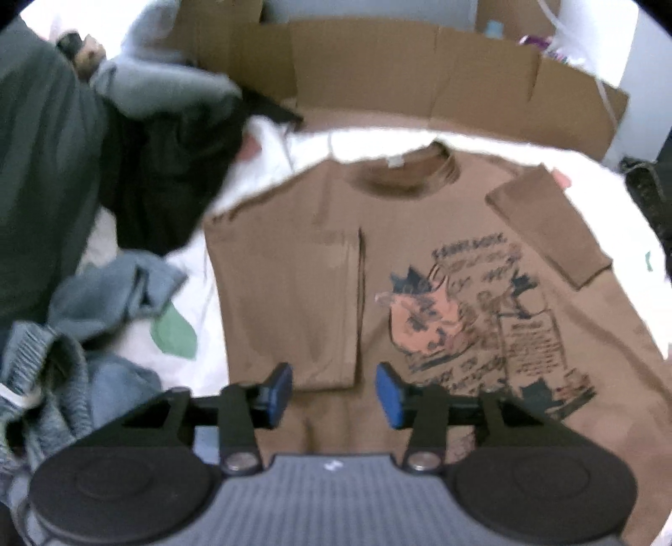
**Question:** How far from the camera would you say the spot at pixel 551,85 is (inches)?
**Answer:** 15.5 in.

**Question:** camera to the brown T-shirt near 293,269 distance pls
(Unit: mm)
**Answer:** 327 mm.

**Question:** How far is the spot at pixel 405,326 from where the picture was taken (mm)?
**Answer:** 302 mm.

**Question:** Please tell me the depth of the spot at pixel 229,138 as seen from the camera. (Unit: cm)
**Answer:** 36.6 cm.

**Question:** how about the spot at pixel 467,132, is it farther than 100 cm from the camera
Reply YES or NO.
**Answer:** NO.

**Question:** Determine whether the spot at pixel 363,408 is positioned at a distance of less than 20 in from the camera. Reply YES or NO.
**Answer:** YES.

